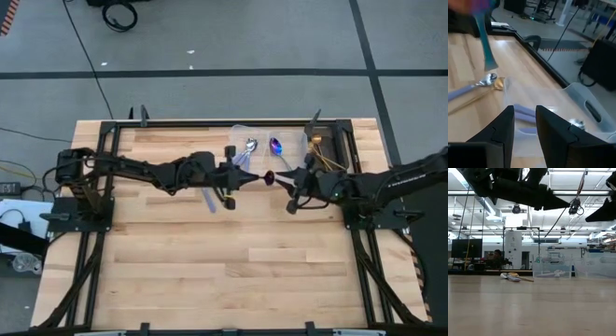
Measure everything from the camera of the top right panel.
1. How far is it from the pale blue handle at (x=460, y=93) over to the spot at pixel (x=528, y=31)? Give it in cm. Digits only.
334.9
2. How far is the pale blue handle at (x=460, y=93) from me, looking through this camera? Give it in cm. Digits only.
32.1
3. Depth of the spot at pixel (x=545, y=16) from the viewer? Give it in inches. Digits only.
169.4
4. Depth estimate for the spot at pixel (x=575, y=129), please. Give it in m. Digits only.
0.073
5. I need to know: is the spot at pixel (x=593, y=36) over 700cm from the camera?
No.
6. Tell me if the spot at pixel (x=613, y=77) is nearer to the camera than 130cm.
No.
